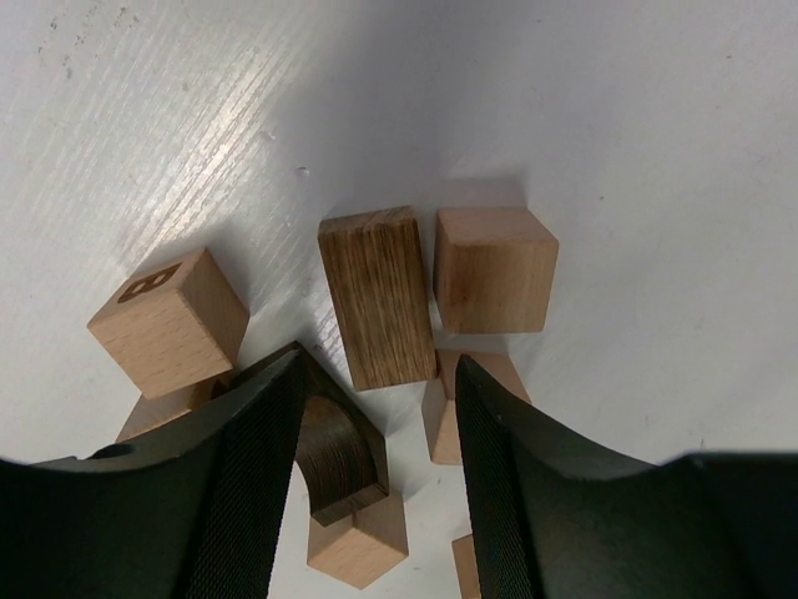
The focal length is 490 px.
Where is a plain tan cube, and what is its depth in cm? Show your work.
Position in the image: (172, 325)
Edge pixels: (119, 363), (232, 290)
Size in pixels = √((232 − 119)² + (363 − 290)²) = 135 px
Real size ≈ 3.9 cm
Distance = focal length × real size ÷ size in pixels = 490 × 3.9 ÷ 135 = 14.2 cm
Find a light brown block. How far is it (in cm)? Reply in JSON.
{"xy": [494, 252], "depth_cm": 13.4}
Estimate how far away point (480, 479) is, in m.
0.092
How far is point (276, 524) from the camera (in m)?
0.113
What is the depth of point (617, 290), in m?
0.176
